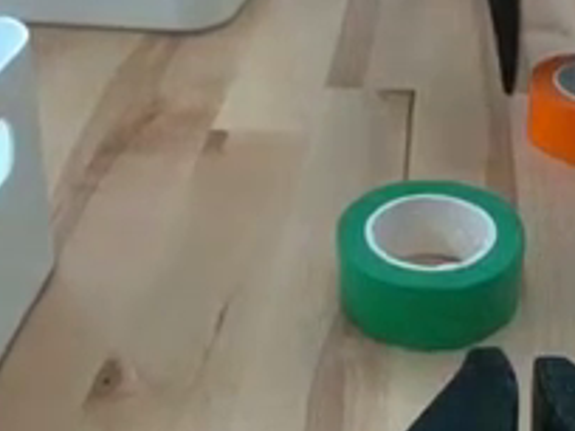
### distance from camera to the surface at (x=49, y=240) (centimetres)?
32.3 cm

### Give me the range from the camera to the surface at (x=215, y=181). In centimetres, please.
37.5 cm

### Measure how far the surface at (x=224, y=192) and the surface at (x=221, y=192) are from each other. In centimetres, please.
0.1 cm

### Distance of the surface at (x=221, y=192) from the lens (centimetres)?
36.7 cm

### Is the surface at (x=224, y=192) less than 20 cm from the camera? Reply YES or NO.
NO

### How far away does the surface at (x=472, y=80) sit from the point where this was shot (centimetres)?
44.1 cm

